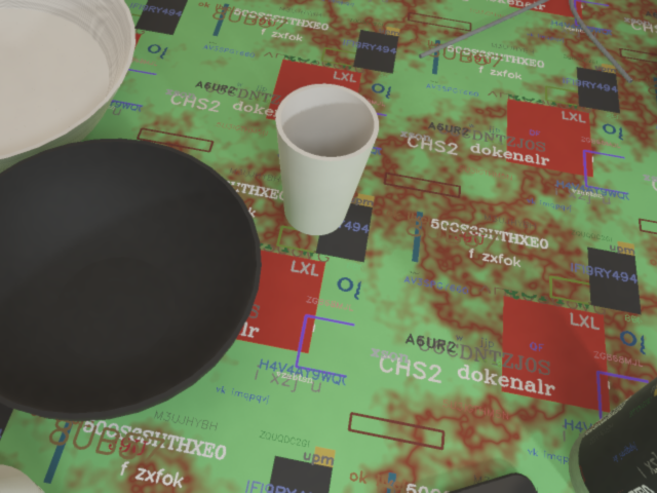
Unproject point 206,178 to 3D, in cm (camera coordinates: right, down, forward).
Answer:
(-8.0, -4.5, 44.6)

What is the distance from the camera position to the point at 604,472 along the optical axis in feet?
1.253

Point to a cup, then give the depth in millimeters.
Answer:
(324,134), 476 millimeters

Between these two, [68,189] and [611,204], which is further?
[611,204]

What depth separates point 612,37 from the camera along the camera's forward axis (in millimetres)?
650

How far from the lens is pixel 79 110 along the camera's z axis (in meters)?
0.534

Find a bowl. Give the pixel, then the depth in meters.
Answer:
(94, 279), 0.455 meters

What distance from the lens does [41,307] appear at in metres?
0.438

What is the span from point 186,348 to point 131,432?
0.060m

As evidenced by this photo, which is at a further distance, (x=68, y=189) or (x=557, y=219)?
(x=557, y=219)

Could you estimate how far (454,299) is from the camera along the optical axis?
480 millimetres

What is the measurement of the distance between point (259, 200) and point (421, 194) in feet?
0.408

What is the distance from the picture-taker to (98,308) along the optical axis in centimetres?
44.3

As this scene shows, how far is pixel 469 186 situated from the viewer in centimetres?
53.6

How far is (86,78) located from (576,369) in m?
0.434

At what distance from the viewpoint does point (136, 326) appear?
0.439 metres

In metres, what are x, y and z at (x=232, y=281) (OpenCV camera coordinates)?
(-0.062, 0.023, 0.437)

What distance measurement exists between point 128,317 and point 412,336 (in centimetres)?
18.8
